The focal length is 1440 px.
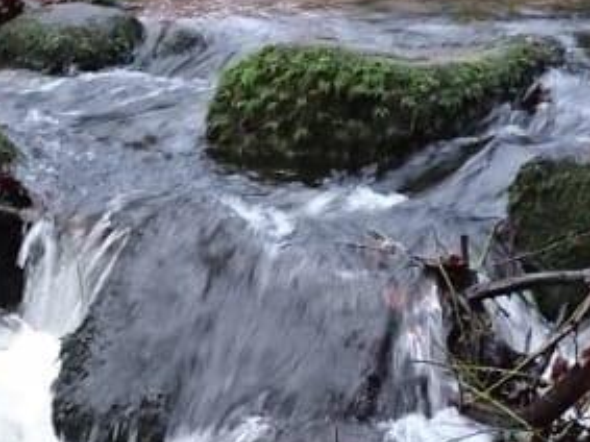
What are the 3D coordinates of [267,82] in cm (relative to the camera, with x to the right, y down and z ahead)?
(-12, -61, 634)

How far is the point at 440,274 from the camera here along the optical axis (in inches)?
190

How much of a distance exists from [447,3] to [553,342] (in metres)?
4.36

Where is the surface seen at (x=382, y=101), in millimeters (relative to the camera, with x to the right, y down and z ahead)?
(366, -508, 6153)

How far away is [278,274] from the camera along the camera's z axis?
5.37 meters

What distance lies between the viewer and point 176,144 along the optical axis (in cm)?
656

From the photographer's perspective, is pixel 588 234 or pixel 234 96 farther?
pixel 234 96

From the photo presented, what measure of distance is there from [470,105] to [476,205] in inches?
27.0

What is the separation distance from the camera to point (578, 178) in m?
5.21

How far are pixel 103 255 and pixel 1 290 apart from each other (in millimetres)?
475

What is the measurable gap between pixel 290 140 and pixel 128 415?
5.33 ft

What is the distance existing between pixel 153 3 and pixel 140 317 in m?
3.60

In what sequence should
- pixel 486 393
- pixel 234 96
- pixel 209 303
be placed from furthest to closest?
pixel 234 96, pixel 209 303, pixel 486 393

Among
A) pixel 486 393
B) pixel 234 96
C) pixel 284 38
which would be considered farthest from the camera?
pixel 284 38

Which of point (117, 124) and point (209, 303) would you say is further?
point (117, 124)

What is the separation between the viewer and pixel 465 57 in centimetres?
662

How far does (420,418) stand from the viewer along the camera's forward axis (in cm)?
487

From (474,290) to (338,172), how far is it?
4.96ft

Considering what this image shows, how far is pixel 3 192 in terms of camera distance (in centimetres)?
603

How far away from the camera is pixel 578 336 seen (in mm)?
4825

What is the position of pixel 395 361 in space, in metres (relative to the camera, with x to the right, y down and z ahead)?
(0.33, 0.47, 4.98)

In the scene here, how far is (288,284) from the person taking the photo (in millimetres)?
5321

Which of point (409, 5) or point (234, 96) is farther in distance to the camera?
point (409, 5)
